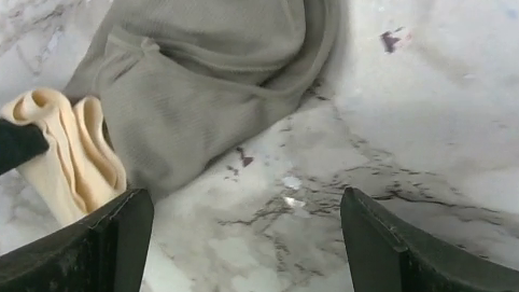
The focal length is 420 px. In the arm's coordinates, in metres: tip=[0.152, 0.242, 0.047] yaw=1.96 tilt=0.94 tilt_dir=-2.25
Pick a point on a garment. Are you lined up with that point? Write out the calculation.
Garment: pixel (79, 175)
Spot straight below the gripper: (295, 185)
Gap right in the image ≈ -0.093 m
Gap up in the image ≈ 0.002 m
Image right, in the arm's axes = (cos(yaw), sin(yaw)) = (cos(1.96), sin(1.96)) = (-0.379, 0.925)
Image up, in the arm's axes = (-sin(yaw), cos(yaw)) = (-0.925, -0.379)
Move = gap right * image right + gap up * image up = -0.093 * (-0.379, 0.925) + 0.002 * (-0.925, -0.379) = (0.033, -0.087) m
Target = tip + move = (0.152, 0.242) + (0.033, -0.087) = (0.185, 0.155) m
Distance to move = sqrt(0.033^2 + (-0.087)^2) = 0.093 m
Lined up (within 0.02 m)? 0.093 >= 0.02, so no
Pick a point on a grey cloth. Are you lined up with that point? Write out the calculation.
Grey cloth: pixel (212, 42)
Spot straight below the gripper: (295, 185)
Gap right in the image ≈ -0.025 m
Gap up in the image ≈ 0.059 m
Image right, in the arm's axes = (cos(yaw), sin(yaw)) = (cos(1.96), sin(1.96)) = (-0.379, 0.925)
Image up, in the arm's axes = (-sin(yaw), cos(yaw)) = (-0.925, -0.379)
Move = gap right * image right + gap up * image up = -0.025 * (-0.379, 0.925) + 0.059 * (-0.925, -0.379) = (-0.045, -0.045) m
Target = tip + move = (0.152, 0.242) + (-0.045, -0.045) = (0.107, 0.197) m
Distance to move = sqrt((-0.045)^2 + (-0.045)^2) = 0.064 m
Lined up (within 0.02 m)? 0.064 >= 0.02, so no
